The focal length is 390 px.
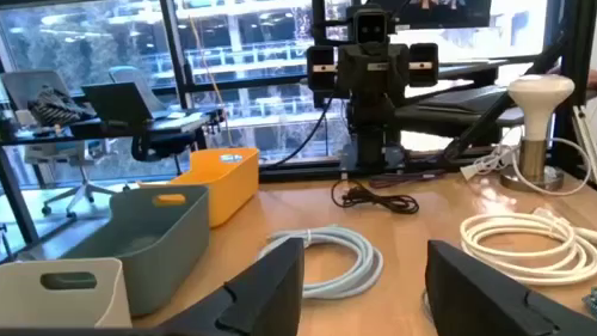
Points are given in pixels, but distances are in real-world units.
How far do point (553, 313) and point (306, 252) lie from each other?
1.459 feet

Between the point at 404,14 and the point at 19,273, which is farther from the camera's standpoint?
the point at 404,14

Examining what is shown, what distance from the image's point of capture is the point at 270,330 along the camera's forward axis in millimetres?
70

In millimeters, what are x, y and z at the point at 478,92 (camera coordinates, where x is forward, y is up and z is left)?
(1032, 206, -492)

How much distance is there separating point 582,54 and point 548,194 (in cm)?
25.4

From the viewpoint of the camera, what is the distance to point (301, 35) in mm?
3277

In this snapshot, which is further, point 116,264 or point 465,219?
point 465,219

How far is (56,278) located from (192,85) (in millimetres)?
3292

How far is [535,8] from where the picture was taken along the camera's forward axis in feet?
9.925

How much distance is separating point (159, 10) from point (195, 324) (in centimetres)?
372.4

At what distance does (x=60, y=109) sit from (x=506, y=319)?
2898 millimetres

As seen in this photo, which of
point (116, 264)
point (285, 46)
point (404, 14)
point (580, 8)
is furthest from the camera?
point (285, 46)

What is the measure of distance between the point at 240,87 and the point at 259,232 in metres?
3.012

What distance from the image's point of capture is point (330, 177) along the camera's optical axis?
2.513 feet

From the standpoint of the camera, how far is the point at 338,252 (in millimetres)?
485

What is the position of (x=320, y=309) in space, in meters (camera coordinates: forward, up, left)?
(0.381, -0.141, -0.022)

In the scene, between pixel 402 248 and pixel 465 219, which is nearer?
pixel 402 248

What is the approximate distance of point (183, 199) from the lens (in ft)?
1.850

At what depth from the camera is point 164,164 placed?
134.31 inches

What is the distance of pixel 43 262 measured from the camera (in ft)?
1.229

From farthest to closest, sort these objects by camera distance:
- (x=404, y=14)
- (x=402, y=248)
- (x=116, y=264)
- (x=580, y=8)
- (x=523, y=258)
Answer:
(x=404, y=14) > (x=580, y=8) > (x=402, y=248) > (x=523, y=258) > (x=116, y=264)

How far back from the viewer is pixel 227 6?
10.809 ft

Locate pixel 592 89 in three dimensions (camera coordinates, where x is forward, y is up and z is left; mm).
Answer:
(710, 154, -570)
